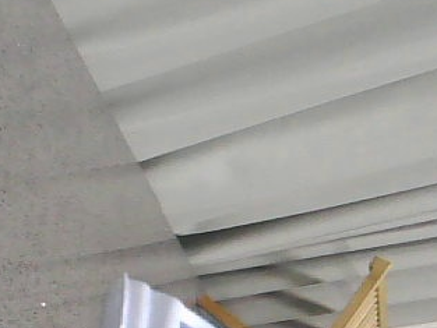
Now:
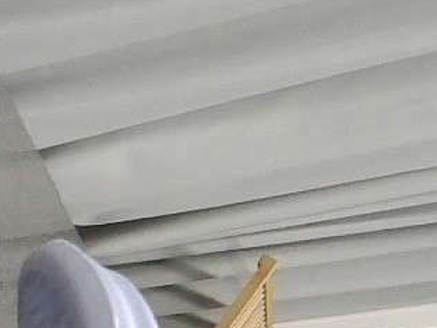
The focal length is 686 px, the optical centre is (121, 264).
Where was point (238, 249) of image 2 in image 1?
[346, 251]
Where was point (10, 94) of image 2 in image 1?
[111, 109]
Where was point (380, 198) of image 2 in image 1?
out of view
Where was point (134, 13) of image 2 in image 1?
[233, 19]
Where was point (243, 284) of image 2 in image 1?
[353, 288]
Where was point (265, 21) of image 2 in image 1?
[371, 16]
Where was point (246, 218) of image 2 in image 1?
[355, 220]
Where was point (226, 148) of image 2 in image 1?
[332, 149]
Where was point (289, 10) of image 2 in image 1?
[397, 2]
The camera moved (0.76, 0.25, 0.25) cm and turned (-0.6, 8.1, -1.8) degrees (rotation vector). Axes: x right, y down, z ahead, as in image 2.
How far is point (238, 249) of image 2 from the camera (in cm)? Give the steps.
Same point in image 1: (346, 251)
Lens distortion: small
Without the rotation = (346, 251) rotated by (0.6, -8.1, 1.8) degrees = (243, 250)
Parallax in x = 243 − 238 = 5 px, too small to triangulate
Depth by eye ≈ 114.1 cm
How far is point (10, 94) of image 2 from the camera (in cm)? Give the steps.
Same point in image 1: (111, 109)
Lens distortion: small
Without the rotation = (111, 109) rotated by (0.6, -8.1, 1.8) degrees = (18, 98)
Parallax in x = 18 − 10 = 8 px, too small to triangulate
Depth by eye ≈ 75.0 cm
